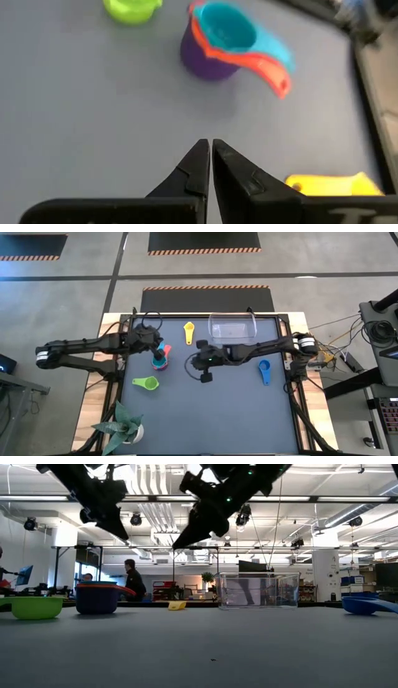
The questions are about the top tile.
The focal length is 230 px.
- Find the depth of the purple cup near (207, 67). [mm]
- Maybe 265 mm.
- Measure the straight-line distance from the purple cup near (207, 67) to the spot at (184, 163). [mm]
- Looks like 198 mm.
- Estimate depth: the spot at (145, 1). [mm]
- The spot at (145, 1) sits about 284 mm away.
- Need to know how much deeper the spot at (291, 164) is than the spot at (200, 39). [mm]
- About 50 mm.
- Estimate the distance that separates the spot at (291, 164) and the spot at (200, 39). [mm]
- I get 189 mm.
